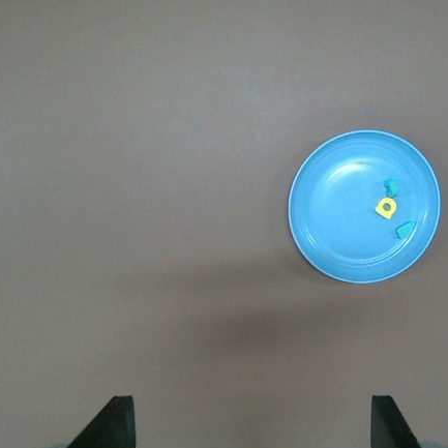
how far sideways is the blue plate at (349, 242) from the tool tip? Probably 10.3 centimetres to the right.
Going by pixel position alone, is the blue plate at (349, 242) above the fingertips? Yes.
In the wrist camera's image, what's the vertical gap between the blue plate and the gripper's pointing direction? Approximately 4.3 centimetres up.
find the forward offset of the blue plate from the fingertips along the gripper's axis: Roughly 38.2 centimetres.
